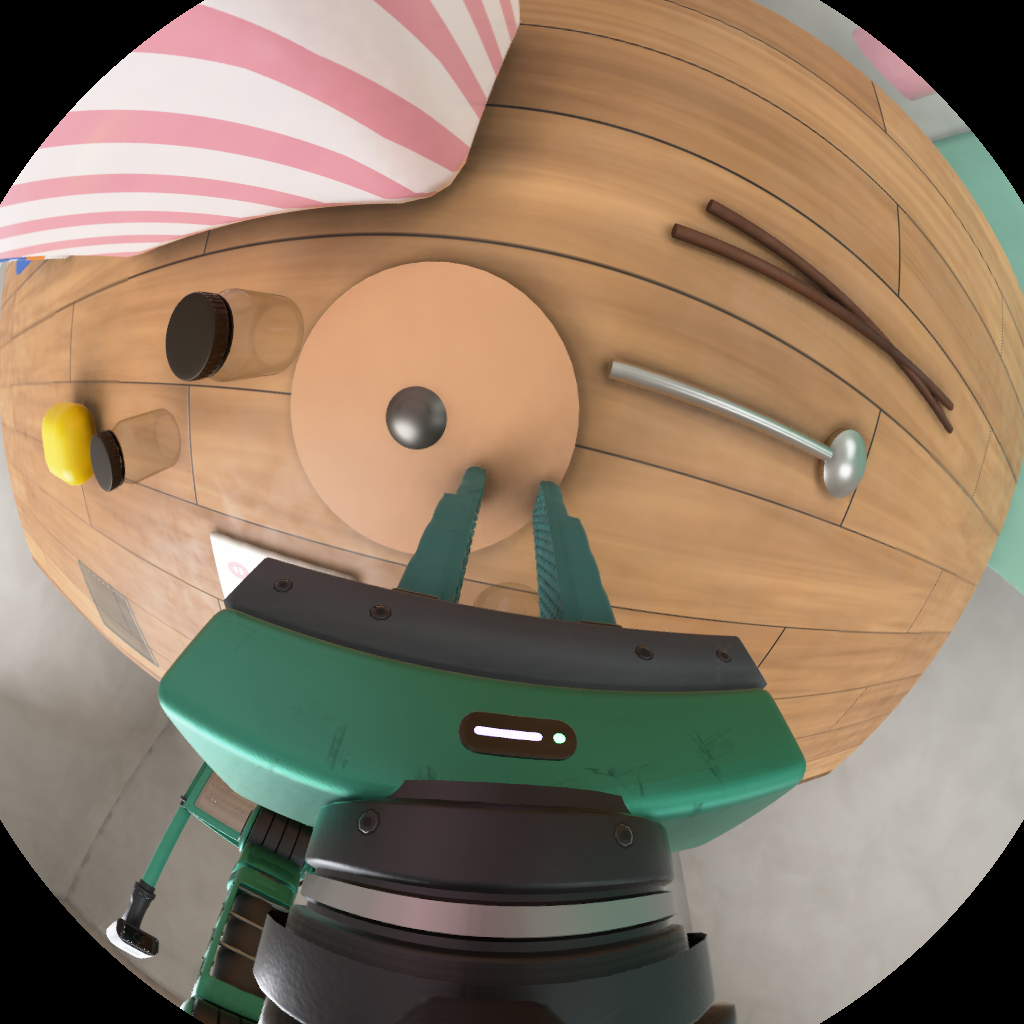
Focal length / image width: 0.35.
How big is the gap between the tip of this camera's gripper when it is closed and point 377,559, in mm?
116

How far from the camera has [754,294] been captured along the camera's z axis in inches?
6.45

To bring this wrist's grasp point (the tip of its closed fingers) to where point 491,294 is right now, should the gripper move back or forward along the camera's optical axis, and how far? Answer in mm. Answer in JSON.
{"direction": "back", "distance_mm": 42}

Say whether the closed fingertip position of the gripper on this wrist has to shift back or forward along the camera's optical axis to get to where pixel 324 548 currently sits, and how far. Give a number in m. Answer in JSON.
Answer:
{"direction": "forward", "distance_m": 0.042}

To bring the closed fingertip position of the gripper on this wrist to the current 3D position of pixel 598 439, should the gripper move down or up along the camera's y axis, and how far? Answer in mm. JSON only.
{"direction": "up", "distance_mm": 33}

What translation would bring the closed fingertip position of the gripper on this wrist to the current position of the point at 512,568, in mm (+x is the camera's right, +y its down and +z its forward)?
(2, 50, 39)

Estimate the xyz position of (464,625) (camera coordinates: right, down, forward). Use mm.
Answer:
(-10, 24, 72)

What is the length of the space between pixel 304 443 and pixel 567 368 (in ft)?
0.551

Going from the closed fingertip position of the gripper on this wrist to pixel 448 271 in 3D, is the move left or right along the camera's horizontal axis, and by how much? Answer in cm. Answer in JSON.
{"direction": "left", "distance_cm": 3.3}

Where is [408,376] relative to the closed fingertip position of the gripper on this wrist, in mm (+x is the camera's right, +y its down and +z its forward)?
(-55, -63, -27)

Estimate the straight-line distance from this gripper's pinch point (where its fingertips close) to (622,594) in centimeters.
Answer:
11.8

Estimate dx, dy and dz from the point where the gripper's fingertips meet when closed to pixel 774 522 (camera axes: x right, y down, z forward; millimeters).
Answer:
(202, 19, 16)

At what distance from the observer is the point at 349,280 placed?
175 mm

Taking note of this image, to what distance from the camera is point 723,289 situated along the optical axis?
166mm

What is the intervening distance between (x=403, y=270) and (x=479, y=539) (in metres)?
0.167

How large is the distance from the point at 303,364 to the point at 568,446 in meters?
0.169

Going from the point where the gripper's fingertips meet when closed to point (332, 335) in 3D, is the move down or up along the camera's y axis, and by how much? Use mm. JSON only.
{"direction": "up", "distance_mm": 93}

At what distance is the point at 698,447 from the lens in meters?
0.207

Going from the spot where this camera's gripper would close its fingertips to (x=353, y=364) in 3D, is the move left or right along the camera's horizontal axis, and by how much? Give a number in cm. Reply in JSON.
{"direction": "left", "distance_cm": 8.9}

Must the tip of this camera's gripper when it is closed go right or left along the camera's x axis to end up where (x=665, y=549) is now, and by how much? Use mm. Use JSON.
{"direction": "right", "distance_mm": 109}
